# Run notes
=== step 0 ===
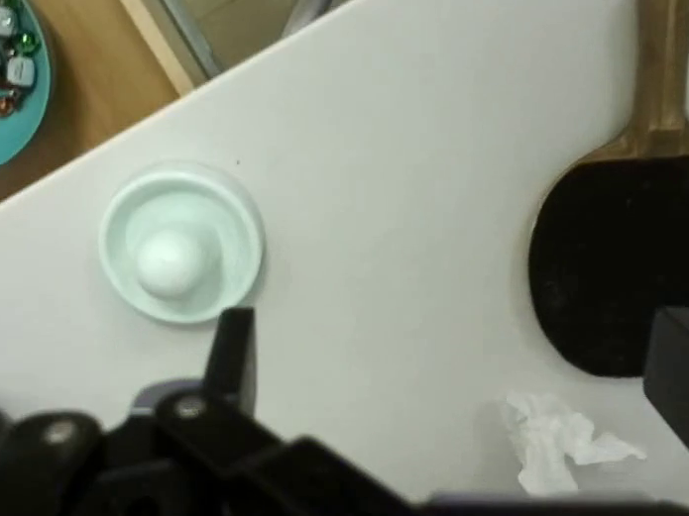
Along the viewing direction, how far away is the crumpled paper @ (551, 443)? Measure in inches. Close to 19.1 inches.
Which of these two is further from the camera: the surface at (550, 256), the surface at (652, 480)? The farther one is the surface at (652, 480).
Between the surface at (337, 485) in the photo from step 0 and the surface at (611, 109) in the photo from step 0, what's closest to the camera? The surface at (337, 485) in the photo from step 0 is the nearer one.
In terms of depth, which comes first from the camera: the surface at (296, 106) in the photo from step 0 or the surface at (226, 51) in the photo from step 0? Should be the surface at (296, 106) in the photo from step 0.
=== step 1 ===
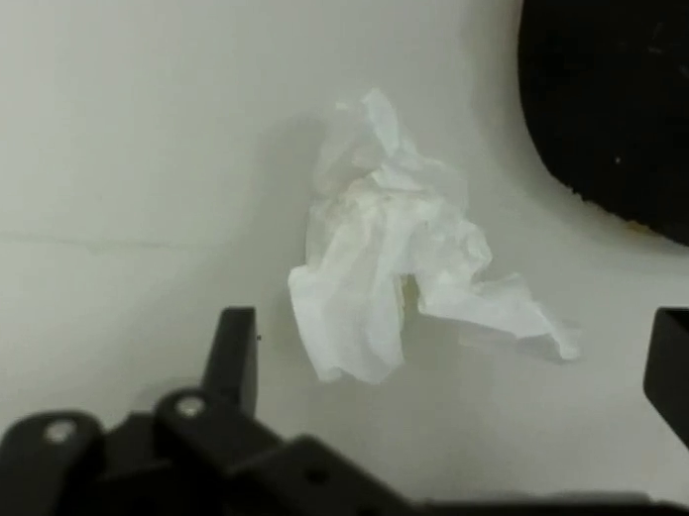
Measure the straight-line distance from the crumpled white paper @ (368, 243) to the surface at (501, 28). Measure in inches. Around 2.9 inches.
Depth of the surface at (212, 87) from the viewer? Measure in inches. 8.5 inches.
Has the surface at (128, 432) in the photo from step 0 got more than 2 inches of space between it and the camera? Yep
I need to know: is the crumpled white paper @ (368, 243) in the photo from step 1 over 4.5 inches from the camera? Yep
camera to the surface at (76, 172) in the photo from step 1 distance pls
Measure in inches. I'd estimate 8.9 inches.
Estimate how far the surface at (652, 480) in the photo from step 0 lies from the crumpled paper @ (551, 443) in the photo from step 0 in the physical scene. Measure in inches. 4.2 inches or so.
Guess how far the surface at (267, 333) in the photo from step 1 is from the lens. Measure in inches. 10.0 inches from the camera.
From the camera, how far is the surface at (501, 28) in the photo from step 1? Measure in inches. The surface at (501, 28) in the photo from step 1 sits about 8.3 inches away.
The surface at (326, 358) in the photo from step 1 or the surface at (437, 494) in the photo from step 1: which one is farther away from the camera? It's the surface at (437, 494) in the photo from step 1.
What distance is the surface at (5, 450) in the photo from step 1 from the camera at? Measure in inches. About 4.0 inches from the camera.
